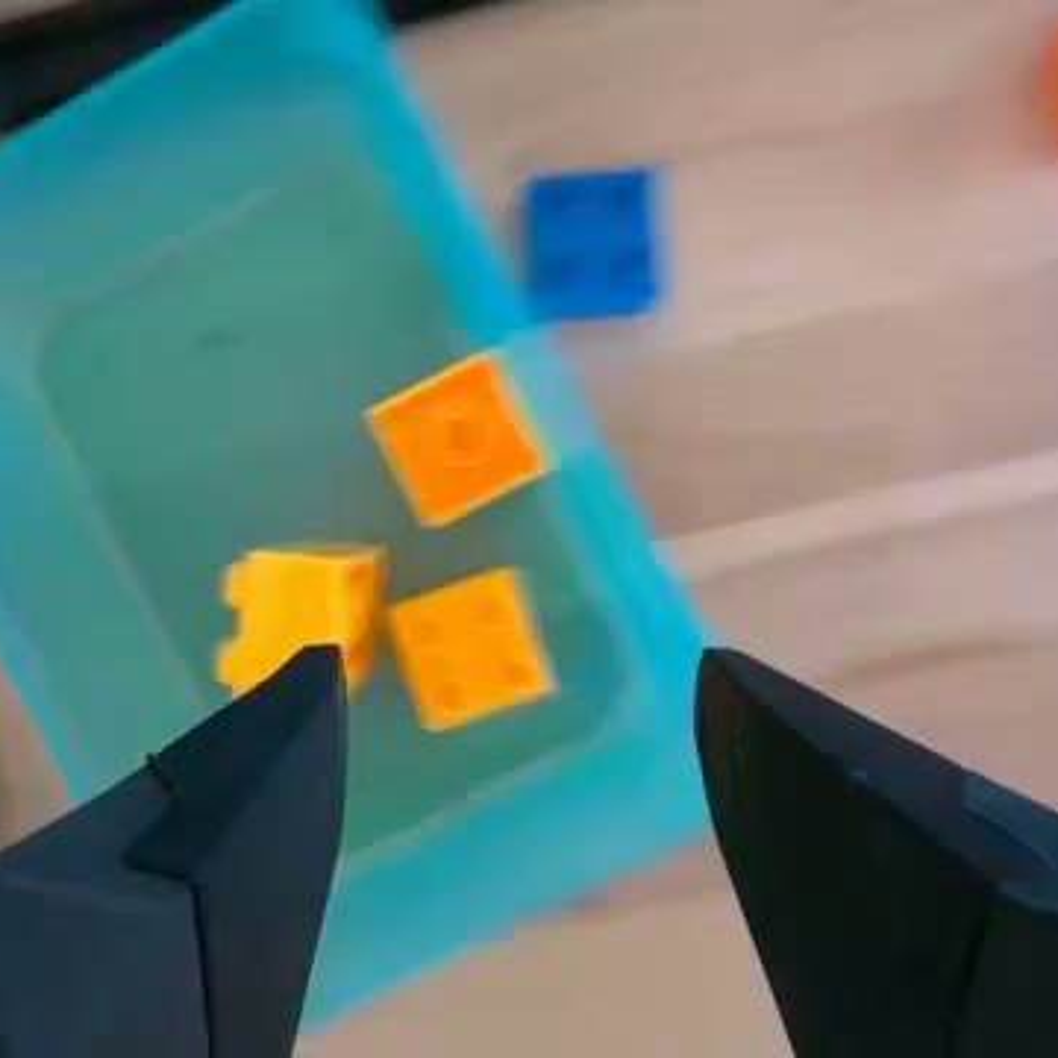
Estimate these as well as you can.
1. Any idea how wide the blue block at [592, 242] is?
Approx. 34 mm
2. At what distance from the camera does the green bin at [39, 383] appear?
Approx. 251 mm
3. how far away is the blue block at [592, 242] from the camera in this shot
Approx. 224 mm
